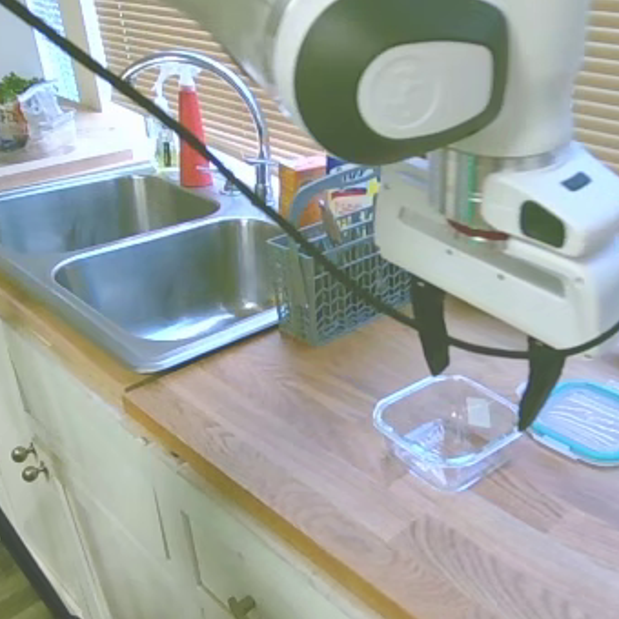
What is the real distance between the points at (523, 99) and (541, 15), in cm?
4.2
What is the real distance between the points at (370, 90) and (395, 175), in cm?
16.8
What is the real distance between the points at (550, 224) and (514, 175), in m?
0.04
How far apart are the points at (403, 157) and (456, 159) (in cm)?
5.7
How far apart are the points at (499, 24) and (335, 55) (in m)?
0.08
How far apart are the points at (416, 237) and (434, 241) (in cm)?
1.8
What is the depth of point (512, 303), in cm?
46.7
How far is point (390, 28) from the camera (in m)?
0.31
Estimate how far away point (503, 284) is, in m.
0.47
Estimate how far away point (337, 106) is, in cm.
32.8
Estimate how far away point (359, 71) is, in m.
0.32
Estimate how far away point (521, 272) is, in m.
0.45
